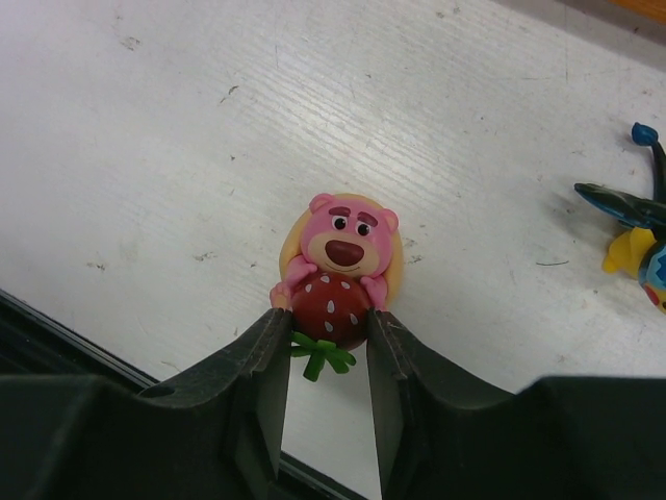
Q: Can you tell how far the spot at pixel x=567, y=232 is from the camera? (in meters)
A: Somewhere near 0.182 m.
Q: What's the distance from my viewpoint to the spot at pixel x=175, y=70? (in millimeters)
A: It's about 189 mm away.
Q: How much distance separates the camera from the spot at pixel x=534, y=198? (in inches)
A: I'd say 7.1 in.
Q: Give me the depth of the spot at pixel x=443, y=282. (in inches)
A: 7.4 in, roughly.
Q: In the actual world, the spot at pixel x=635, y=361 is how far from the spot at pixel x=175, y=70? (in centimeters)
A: approx 25.0 cm
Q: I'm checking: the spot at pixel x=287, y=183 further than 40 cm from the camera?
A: No.
